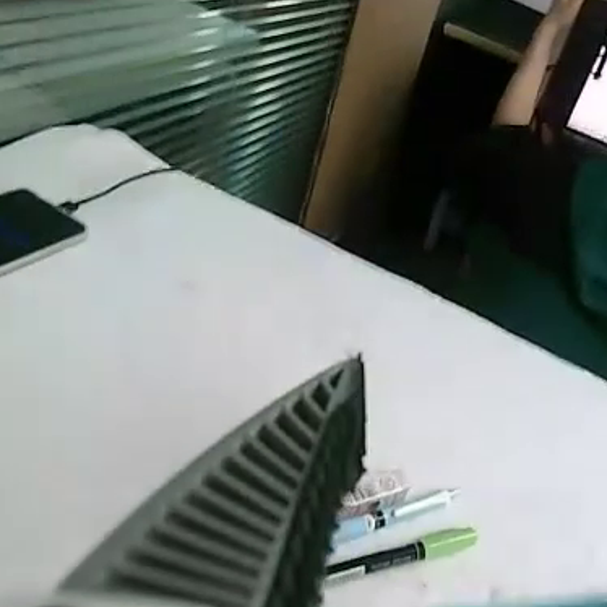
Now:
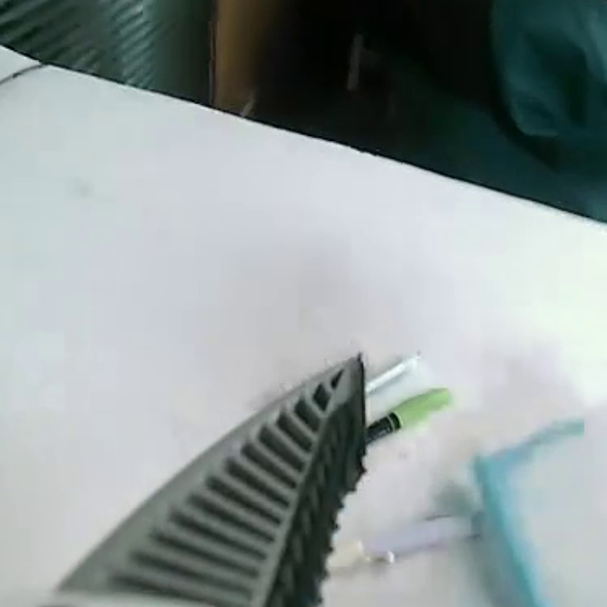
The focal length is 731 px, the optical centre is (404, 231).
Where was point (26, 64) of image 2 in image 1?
[159, 166]
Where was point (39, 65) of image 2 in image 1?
[170, 169]
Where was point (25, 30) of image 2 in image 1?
[152, 141]
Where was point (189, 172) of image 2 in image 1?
[274, 282]
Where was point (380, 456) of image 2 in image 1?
[402, 581]
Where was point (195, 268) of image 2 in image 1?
[263, 367]
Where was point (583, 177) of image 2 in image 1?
out of view
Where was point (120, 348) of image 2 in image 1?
[184, 425]
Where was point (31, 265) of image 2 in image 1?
[124, 336]
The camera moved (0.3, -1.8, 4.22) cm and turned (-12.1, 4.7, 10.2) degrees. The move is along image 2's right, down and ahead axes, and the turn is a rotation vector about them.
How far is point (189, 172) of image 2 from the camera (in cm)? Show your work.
Same point in image 1: (274, 282)
Lens distortion: small
Without the rotation = (274, 282) rotated by (12.1, -4.7, -10.2) degrees = (208, 155)
Shift in x = 208 - 189 = 19 px
Pixels from centre = 208 - 404 = -196 px
Depth = (focal length * move right - pixels from centre * move ahead) / shift = (731 * 0.3 - (-196) * 4.22) / 19 = (219.3 - (-827.12)) / 19 = 1046.42 / 19 = 55.1 cm
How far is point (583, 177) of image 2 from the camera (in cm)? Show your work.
Same point in image 1: out of view, so can't triangulate
Estimated depth ≈ 93.3 cm
